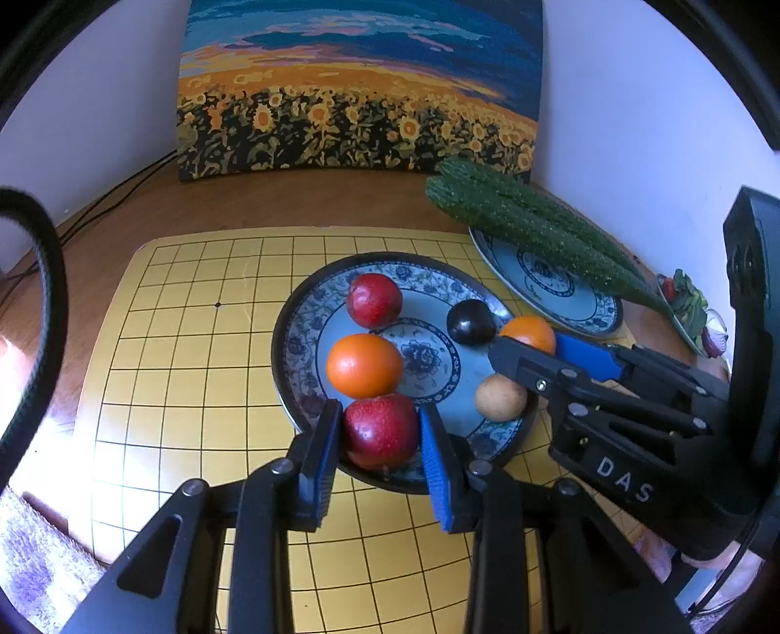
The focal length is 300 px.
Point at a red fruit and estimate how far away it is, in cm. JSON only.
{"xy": [375, 300], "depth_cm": 15.0}
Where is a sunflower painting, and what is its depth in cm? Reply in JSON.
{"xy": [410, 84], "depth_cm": 26.4}
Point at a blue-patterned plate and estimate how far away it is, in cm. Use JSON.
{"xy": [442, 370], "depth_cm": 16.1}
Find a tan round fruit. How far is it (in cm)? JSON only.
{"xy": [499, 399], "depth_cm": 13.1}
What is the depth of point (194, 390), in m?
0.13
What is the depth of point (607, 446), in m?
0.06
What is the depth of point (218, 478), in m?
0.11
